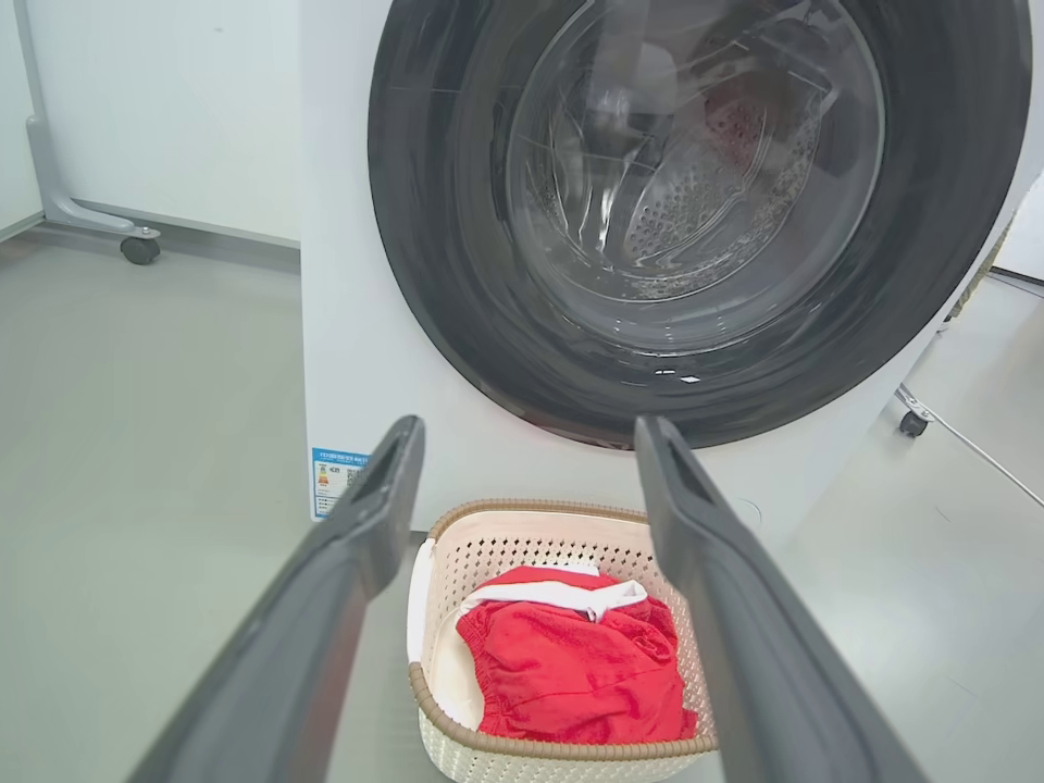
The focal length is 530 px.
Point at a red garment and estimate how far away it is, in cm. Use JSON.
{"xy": [581, 683], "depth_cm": 48.9}
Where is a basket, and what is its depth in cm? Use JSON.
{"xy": [494, 536], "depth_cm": 57.7}
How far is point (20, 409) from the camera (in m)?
0.735
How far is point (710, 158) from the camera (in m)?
0.454
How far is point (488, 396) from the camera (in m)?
0.511
